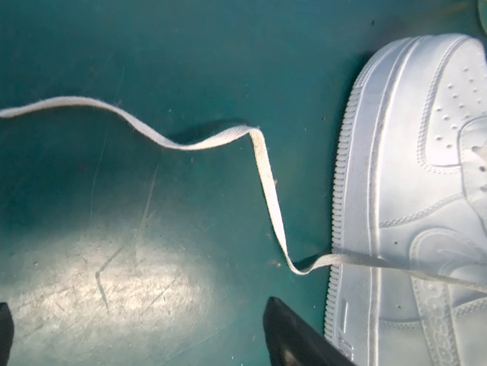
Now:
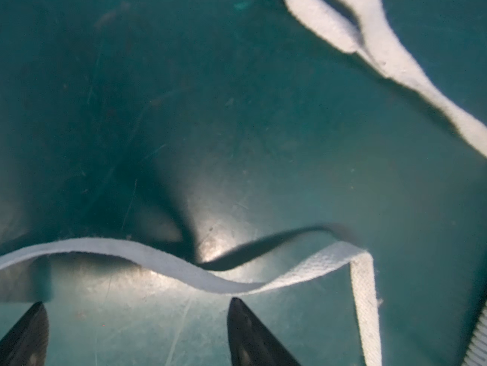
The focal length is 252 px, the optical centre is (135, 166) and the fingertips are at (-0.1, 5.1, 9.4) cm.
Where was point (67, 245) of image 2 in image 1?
[80, 100]
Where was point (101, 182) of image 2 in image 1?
[102, 65]
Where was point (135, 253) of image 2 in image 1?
[124, 114]
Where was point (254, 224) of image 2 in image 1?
[193, 111]
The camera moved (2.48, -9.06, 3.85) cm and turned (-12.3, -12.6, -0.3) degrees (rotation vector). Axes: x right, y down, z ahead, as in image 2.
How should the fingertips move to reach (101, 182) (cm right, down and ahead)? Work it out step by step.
Same point in image 1: (102, 65)
Lens distortion: small
Without the rotation = (102, 65) rotated by (12.3, 12.6, 0.3) degrees = (158, -4)
Parallax in y = -4 − 182 = -186 px
Pixels from centre = -4 − 166 = -170 px
Depth = (focal length × move down − pixels from centre × move ahead) ÷ parallax = (252 × (-9.06) − (-170) × 3.85) ÷ (-186) = (-2283.12 − (-654.5)) ÷ (-186) = -1628.62 ÷ (-186) = 8.8 cm
Right of the camera = (x − centre x) × depth ÷ focal length = (101 − 135) × 8.8 ÷ 252 = -1.2 cm
Down from the camera = (y − centre y) × depth ÷ focal length = (182 − 166) × 8.8 ÷ 252 = 0.6 cm
Offset = (right, down, depth) − fingertips = (-1.2, 0.6, 8.8) − (-0.1, 5.1, 9.4) = (-1.1, -4.5, -0.6) cm
Between the fingers? no
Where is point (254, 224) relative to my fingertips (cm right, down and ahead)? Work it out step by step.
Same point in image 1: (193, 111)
Lens distortion: small
Without the rotation = (193, 111) rotated by (12.3, 12.6, 0.3) degrees = (264, 43)
Parallax in y = 43 − 224 = -181 px
Pixels from centre = 43 − 166 = -123 px
Depth = (focal length × move down − pixels from centre × move ahead) ÷ parallax = (252 × (-9.06) − (-123) × 3.85) ÷ (-181) = (-2283.12 − (-473.55)) ÷ (-181) = -1809.57 ÷ (-181) = 10.0 cm
Right of the camera ≈ 4.7 cm
Down from the camera ≈ 2.1 cm
Offset = (right, down, depth) − fingertips = (4.7, 2.1, 10.0) − (-0.1, 5.1, 9.4) = (4.8, -3.0, 0.6) cm
Between the fingers? no
